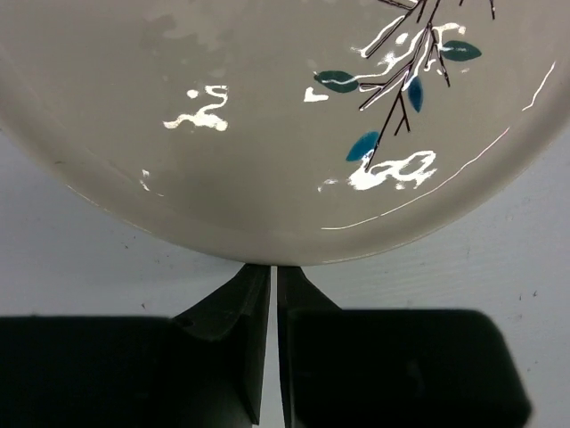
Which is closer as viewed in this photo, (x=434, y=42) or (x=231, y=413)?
(x=231, y=413)

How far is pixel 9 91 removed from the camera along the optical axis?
0.392ft

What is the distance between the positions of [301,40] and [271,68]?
0.01 metres

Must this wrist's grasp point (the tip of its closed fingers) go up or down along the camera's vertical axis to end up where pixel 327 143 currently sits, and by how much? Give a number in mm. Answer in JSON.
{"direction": "up", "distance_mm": 49}

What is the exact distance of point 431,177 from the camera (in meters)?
0.16

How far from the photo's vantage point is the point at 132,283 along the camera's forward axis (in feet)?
0.53

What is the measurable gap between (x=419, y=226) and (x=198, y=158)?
10.4cm

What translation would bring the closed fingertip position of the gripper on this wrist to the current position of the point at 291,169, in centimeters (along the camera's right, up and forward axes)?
(0.8, 3.7, 0.1)

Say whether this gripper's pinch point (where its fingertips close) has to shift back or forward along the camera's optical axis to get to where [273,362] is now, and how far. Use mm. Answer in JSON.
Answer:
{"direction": "forward", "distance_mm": 40}

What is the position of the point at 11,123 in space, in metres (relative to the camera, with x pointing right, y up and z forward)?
(-0.098, 0.034, 0.122)

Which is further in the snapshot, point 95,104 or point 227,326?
point 95,104

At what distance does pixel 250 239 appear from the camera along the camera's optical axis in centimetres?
15.1

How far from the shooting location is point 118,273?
15.9 cm

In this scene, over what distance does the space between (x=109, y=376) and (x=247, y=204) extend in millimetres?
122

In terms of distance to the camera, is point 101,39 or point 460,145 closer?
point 101,39

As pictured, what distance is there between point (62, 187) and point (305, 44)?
0.11 meters

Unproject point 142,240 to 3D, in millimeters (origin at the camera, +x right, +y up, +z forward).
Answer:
(-64, -10, 153)

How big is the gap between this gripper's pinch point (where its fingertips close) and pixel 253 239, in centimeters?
1.2

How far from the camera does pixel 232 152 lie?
146mm

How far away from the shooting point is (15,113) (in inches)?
4.82

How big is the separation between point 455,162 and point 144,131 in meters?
0.14

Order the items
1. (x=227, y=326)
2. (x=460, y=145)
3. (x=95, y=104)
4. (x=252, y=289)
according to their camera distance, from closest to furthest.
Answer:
(x=227, y=326)
(x=252, y=289)
(x=95, y=104)
(x=460, y=145)

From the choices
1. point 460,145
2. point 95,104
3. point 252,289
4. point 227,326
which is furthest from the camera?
point 460,145

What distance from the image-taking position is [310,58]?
0.14 meters

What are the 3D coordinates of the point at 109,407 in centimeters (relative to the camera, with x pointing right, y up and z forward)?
(-1.6, -1.7, 3.1)

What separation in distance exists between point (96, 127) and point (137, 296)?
80mm

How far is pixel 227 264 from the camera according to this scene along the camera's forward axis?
0.16 m
